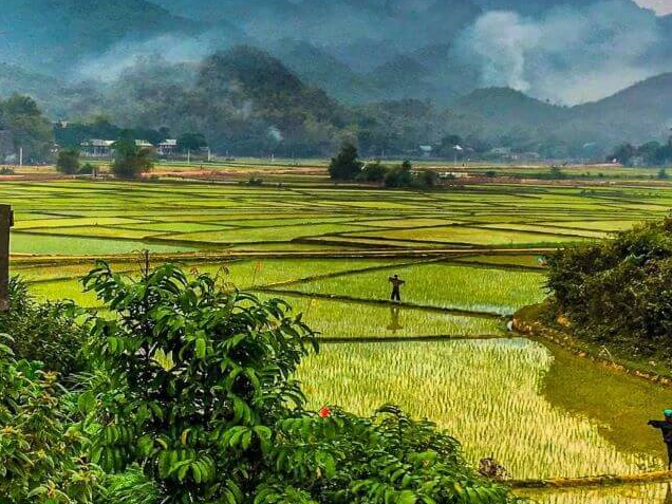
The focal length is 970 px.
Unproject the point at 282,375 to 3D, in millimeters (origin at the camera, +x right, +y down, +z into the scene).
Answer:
(-274, 606, 4845)

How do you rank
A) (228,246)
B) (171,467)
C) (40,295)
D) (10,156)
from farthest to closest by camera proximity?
(10,156) > (228,246) > (40,295) > (171,467)

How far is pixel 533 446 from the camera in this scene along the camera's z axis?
14105mm

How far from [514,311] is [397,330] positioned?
4.60 m

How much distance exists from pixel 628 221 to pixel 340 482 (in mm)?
41308

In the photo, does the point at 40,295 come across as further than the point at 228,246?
No

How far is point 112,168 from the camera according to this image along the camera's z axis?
2267 inches

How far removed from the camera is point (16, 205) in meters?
38.4

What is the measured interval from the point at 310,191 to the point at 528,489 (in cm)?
4072

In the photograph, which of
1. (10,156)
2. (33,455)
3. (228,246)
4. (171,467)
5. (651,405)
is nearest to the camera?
(33,455)

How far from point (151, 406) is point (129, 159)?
55.3m

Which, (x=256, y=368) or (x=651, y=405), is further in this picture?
(x=651, y=405)

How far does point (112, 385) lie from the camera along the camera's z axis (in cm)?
465

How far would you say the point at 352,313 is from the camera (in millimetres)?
22386

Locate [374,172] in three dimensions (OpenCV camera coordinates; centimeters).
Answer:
(216, -476, 5838)

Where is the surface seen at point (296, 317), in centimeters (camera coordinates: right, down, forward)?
(-19, 29, 444)

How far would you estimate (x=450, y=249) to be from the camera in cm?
3272

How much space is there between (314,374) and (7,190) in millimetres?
31390

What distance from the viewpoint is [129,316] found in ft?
15.1

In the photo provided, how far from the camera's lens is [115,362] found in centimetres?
458

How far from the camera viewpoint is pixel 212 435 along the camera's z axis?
4.49 m

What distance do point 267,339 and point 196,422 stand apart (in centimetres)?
53

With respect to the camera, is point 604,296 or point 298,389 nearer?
point 298,389
